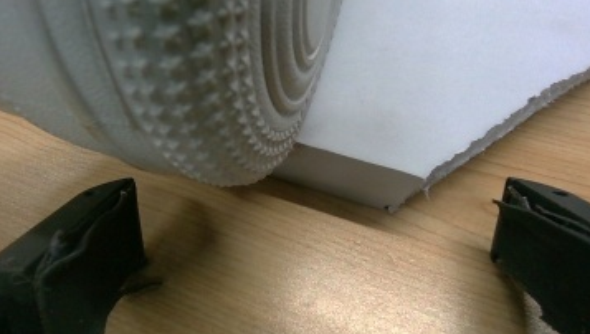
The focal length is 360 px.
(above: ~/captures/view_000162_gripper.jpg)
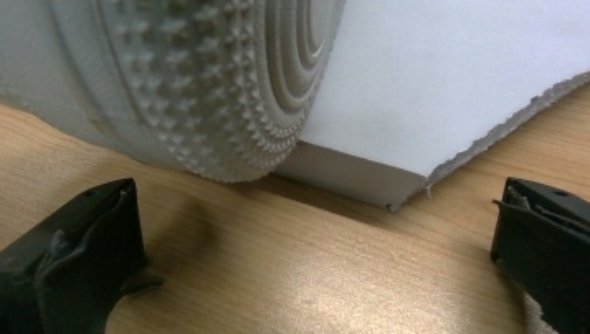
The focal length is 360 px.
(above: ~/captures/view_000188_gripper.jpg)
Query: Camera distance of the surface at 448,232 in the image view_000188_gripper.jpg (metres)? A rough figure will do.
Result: 0.11 m
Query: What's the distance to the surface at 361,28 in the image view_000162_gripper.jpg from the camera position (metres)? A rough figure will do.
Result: 0.13 m
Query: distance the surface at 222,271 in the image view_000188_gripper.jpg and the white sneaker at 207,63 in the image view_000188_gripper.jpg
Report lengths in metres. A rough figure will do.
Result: 0.07 m
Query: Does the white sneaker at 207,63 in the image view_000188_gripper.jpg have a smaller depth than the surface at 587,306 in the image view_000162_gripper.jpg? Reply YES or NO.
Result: YES
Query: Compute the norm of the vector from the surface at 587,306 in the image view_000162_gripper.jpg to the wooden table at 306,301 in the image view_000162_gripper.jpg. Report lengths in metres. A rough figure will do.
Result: 0.06 m
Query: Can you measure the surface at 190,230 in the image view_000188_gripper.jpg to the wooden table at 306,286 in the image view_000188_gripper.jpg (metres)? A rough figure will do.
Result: 0.04 m
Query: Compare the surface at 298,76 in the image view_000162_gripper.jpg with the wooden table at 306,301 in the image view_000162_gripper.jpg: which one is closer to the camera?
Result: The surface at 298,76 in the image view_000162_gripper.jpg
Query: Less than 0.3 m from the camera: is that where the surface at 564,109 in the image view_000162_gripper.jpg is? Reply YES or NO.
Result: YES
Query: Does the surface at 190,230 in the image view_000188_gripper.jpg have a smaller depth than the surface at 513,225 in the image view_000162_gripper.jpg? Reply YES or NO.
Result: NO
